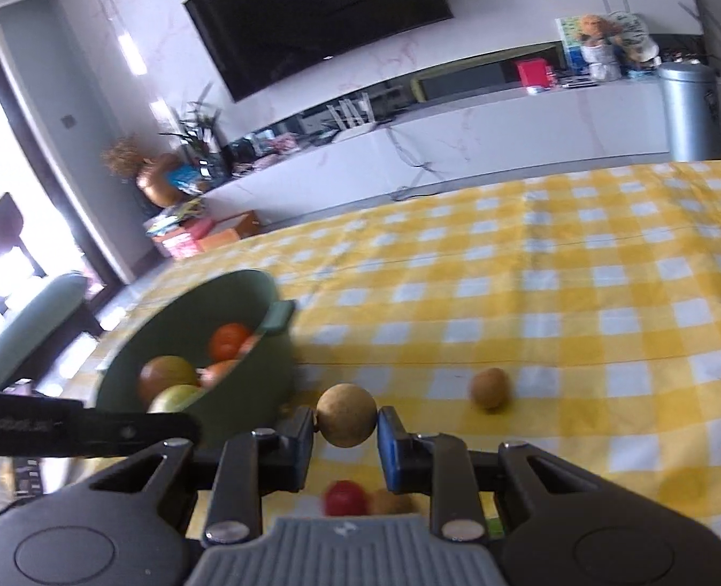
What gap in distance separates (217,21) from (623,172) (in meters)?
2.040

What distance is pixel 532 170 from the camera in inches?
58.79

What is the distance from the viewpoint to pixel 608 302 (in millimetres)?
270

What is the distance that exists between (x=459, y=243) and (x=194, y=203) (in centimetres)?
209.8

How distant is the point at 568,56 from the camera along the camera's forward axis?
53.64 inches

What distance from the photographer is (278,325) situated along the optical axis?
0.263m

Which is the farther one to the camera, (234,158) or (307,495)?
(234,158)

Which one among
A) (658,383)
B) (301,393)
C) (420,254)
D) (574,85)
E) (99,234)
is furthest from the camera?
(99,234)

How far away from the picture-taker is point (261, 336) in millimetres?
261

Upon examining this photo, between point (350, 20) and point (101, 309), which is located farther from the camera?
point (101, 309)

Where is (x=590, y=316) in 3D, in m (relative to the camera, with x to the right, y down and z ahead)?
(0.174, 0.015, 0.268)

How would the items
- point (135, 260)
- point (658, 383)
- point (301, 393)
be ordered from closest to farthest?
1. point (658, 383)
2. point (301, 393)
3. point (135, 260)

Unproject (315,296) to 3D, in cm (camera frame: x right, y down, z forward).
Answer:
(-5.0, 0.3, 44.7)

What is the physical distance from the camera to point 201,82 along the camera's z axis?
1955mm

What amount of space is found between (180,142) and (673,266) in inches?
102.02

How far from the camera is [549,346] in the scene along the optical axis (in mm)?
263

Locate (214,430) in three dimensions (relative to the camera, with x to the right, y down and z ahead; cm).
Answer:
(-9.8, 9.1, 24.6)

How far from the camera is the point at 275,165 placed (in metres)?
1.931

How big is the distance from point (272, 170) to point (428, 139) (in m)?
0.805

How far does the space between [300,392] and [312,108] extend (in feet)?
6.370

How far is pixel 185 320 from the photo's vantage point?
0.392 m

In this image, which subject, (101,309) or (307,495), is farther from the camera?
(101,309)
